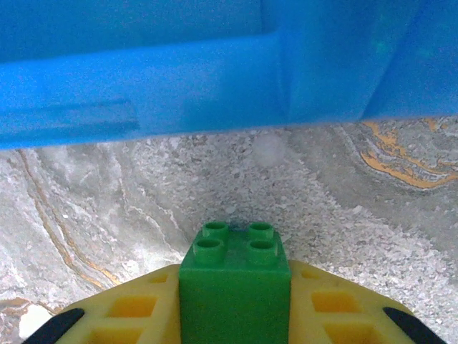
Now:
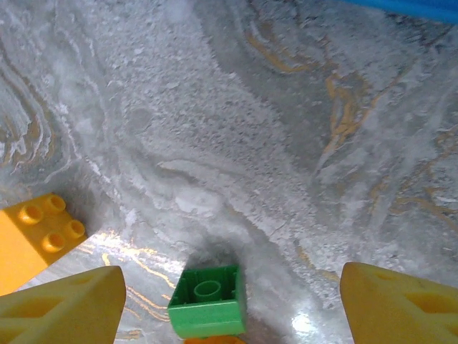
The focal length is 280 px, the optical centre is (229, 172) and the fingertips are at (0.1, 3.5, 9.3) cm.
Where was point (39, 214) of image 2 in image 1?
out of view
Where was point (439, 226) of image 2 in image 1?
out of view
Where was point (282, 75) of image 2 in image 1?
[424, 193]
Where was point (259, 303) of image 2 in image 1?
out of view
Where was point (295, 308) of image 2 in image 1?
out of view
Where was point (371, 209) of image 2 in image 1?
out of view
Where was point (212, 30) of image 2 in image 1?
[319, 163]
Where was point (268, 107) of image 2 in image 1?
[413, 236]
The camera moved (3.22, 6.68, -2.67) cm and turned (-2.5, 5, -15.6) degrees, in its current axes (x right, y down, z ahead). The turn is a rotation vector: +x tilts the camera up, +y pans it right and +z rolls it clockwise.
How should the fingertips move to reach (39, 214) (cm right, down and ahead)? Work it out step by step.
Same point in image 1: out of view, so can't triangulate
Estimated depth ≈ 12.7 cm
Right of the camera ≈ -8.8 cm
Down from the camera ≈ 1.9 cm
From the fingertips = (right, down, depth) - fingertips = (-8.8, 1.9, 12.7) - (0.1, 3.5, 9.3) = (-8.9, -1.6, 3.4) cm
Between the fingers? no
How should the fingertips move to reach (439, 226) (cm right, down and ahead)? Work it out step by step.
Same point in image 1: out of view, so can't triangulate
Estimated depth ≈ 14.0 cm
Right of the camera = (x - centre x) × depth / focal length = (439 - 229) × 14.0 / 280 = 10.5 cm
Down from the camera = (y - centre y) × depth / focal length = (226 - 172) × 14.0 / 280 = 2.7 cm
From the fingertips = (right, down, depth) - fingertips = (10.5, 2.7, 14.0) - (0.1, 3.5, 9.3) = (10.4, -0.8, 4.7) cm
Between the fingers? no
